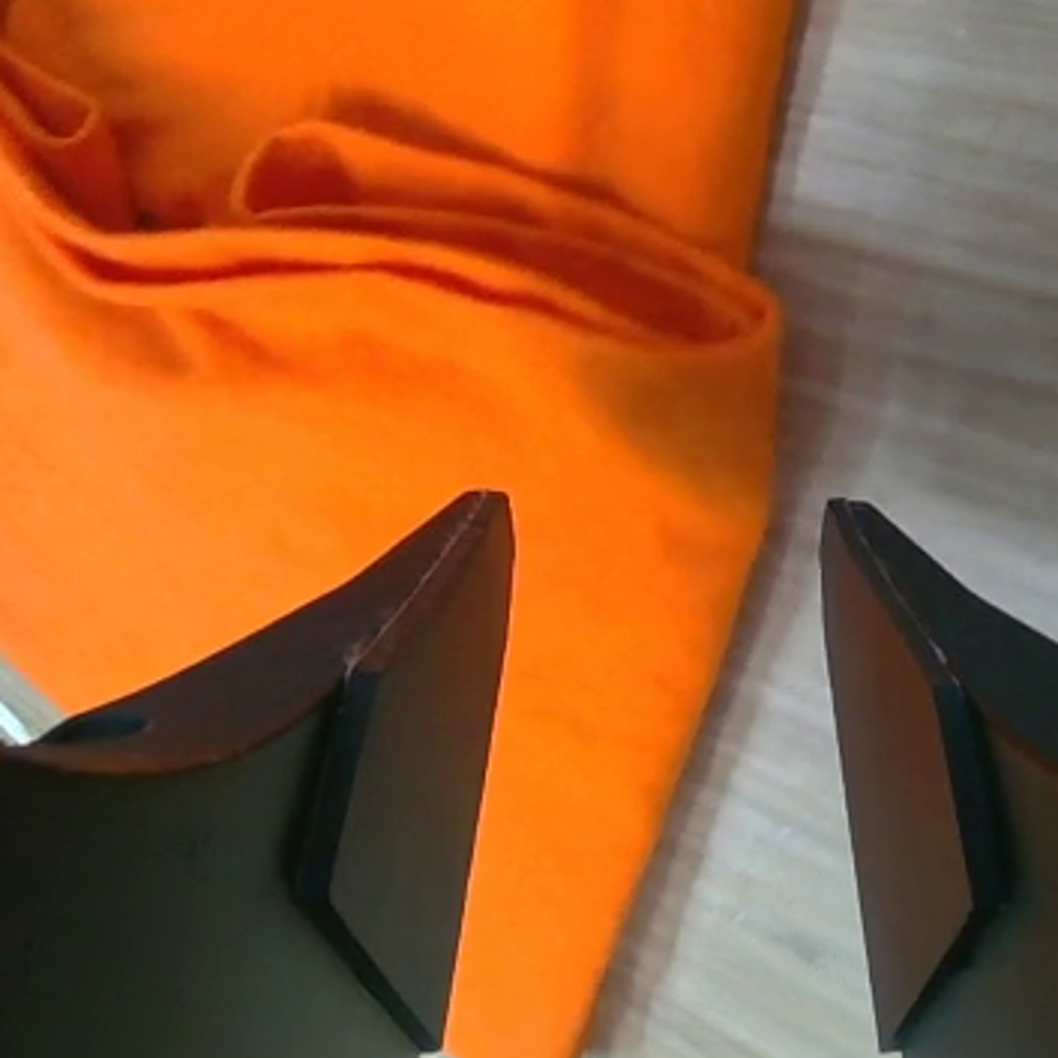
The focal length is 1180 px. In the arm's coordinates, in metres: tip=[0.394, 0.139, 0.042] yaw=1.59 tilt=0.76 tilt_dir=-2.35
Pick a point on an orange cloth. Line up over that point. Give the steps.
Orange cloth: pixel (307, 25)
Spot straight below the gripper: (710, 484)
Offset right in the picture ≈ -0.073 m
Offset up in the picture ≈ 0.056 m
Picture right, in the arm's axes = (cos(yaw), sin(yaw)) = (cos(1.59), sin(1.59)) = (-0.019, 1.000)
Picture up, in the arm's axes = (-sin(yaw), cos(yaw)) = (-1.000, -0.019)
Move = offset right × picture right + offset up × picture up = -0.073 × (-0.019, 1.000) + 0.056 × (-1.000, -0.019) = (-0.055, -0.074) m
Goal = tip + move = (0.394, 0.139) + (-0.055, -0.074) = (0.339, 0.065) m
Length of the move = √((-0.055)² + (-0.074)²) = 0.092 m
Lined up before the move (within 0.02 m)? 0.092 ≥ 0.02, so no
